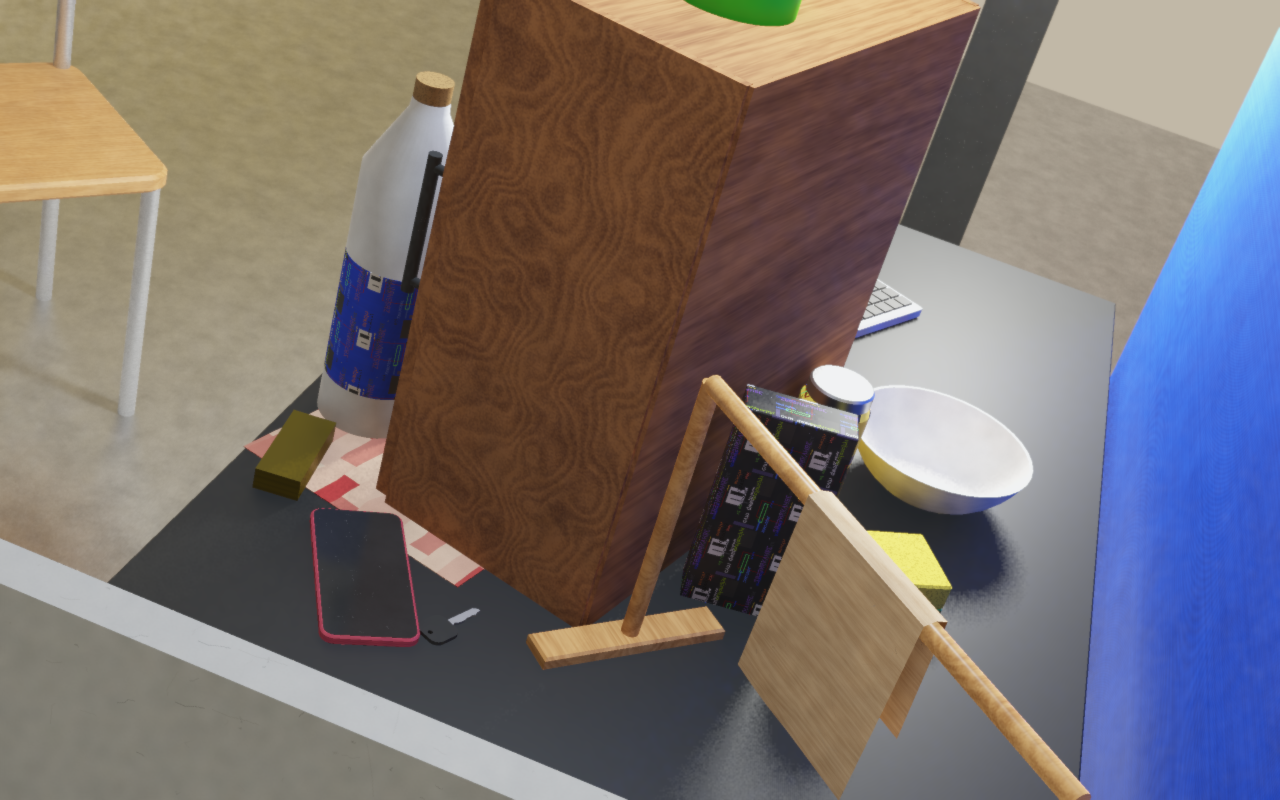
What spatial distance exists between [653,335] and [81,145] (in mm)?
1723

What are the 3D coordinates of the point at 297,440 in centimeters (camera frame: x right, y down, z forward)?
(-27.8, 3.3, 132.5)

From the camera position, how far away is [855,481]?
60.27 inches

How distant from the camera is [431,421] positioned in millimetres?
1259

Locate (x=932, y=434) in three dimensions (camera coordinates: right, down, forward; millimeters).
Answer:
(287, 34, 1601)

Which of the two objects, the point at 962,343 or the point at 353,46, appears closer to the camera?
the point at 962,343

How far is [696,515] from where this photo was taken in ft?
4.400

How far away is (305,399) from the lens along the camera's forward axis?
1.411 m

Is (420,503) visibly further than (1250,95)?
No

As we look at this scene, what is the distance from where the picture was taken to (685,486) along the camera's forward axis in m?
1.166

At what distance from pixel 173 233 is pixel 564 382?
7.700 feet

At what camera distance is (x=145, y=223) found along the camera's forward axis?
257.9 centimetres

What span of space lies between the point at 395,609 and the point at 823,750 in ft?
1.147

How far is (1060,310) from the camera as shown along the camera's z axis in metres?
1.979

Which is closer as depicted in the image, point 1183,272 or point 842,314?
point 842,314

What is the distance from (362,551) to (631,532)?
0.207 meters

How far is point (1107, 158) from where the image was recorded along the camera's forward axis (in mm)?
5219
